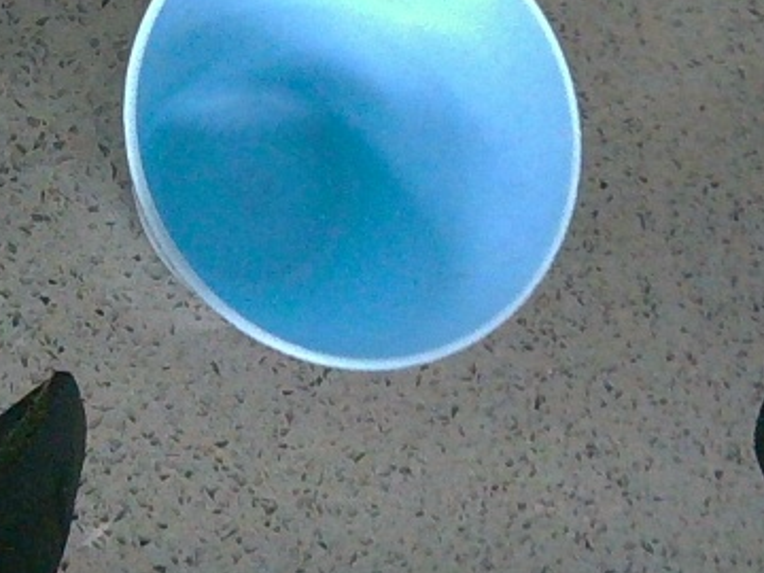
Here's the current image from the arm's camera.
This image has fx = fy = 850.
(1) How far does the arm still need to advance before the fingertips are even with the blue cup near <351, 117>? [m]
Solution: 0.114 m
